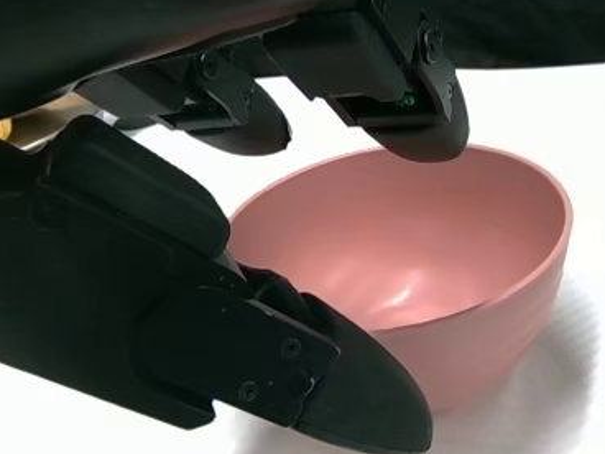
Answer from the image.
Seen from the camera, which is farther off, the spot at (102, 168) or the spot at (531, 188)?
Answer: the spot at (531, 188)
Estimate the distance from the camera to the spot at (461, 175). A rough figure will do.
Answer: 0.24 m
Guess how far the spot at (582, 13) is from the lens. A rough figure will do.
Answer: 0.73 m
